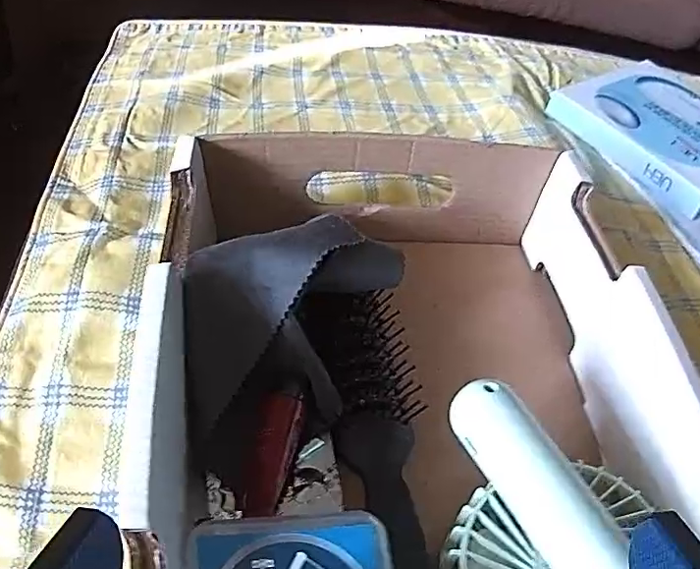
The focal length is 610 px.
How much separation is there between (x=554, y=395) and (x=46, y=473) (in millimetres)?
211

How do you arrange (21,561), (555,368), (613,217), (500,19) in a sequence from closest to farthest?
1. (21,561)
2. (555,368)
3. (613,217)
4. (500,19)

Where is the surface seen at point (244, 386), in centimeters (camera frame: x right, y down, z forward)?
(-3.7, 3.6, 21.1)

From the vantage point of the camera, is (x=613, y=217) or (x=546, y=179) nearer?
(x=546, y=179)

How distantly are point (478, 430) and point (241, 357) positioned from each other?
85 mm

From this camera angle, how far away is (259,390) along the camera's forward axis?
0.697 feet

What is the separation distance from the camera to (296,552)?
0.161 m

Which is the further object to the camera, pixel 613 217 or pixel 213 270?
pixel 613 217

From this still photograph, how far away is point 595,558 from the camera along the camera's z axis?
0.488 ft

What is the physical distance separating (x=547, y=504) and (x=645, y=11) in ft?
3.645

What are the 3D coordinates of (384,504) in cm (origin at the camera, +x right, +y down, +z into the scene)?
(1.2, 7.6, 20.1)

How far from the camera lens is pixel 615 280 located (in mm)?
233

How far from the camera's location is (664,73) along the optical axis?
0.498 meters

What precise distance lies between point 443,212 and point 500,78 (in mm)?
214

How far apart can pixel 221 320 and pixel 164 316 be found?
30mm

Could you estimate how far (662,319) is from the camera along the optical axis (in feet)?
0.662

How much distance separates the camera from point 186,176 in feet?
0.782

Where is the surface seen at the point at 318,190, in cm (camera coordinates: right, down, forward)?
(-1.5, -4.4, 28.2)

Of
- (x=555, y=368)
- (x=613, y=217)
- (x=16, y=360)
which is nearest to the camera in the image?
(x=16, y=360)

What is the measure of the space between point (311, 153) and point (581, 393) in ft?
0.522

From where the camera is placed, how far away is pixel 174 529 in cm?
15.5

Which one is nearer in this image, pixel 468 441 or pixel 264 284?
pixel 468 441

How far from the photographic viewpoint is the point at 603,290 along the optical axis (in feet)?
0.775
